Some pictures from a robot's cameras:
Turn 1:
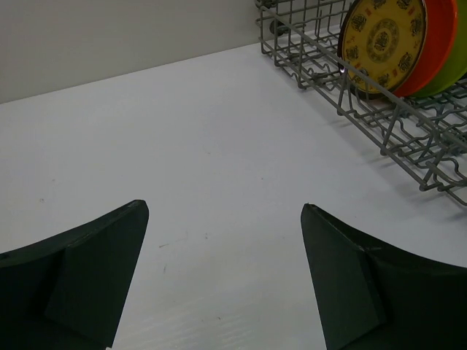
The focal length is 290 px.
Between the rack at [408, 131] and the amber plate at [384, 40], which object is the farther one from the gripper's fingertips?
The amber plate.

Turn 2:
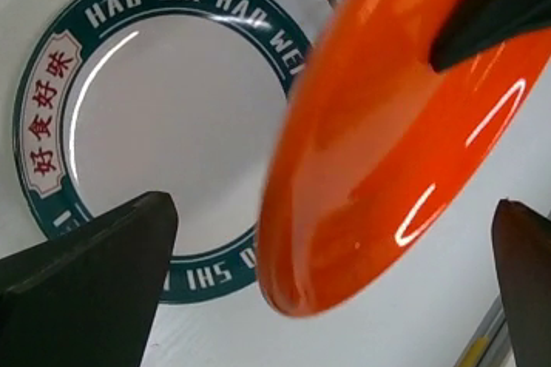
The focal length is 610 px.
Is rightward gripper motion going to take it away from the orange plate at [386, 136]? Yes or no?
No.

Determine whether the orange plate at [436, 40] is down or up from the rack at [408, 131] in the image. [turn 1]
Up.

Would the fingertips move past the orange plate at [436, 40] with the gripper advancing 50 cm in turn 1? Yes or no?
Yes.

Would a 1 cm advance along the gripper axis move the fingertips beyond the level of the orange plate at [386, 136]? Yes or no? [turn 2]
No.

